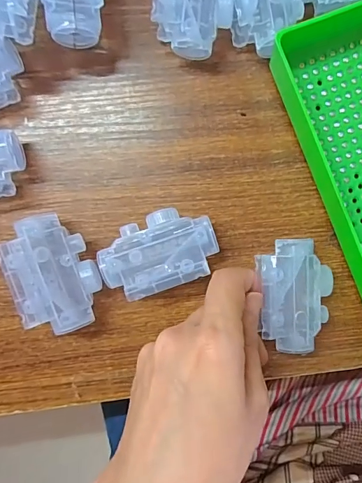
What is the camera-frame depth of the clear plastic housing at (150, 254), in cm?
23.9
